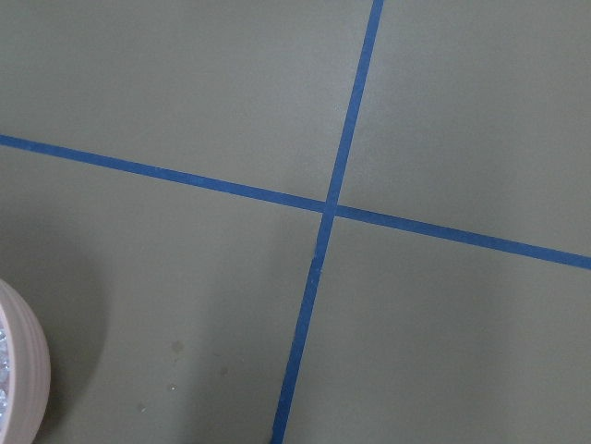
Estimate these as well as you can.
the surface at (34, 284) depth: 14.5 inches
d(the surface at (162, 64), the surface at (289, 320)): 10.8 inches
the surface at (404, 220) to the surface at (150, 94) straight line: 10.4 inches
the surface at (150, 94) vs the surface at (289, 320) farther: the surface at (150, 94)
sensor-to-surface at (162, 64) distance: 16.4 inches
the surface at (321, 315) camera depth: 13.6 inches
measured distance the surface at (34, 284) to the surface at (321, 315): 9.8 inches
